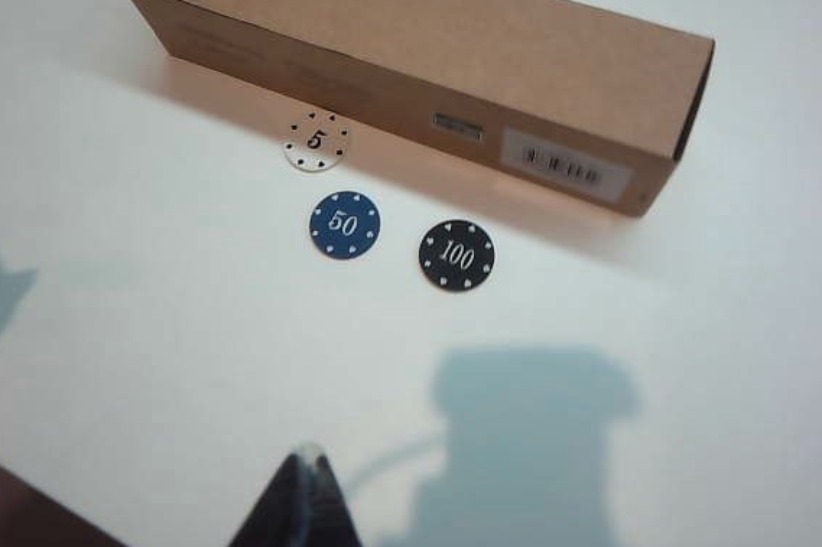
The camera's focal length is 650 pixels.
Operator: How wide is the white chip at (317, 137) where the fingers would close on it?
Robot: 1.4 in
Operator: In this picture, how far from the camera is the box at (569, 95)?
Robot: 11.3 in
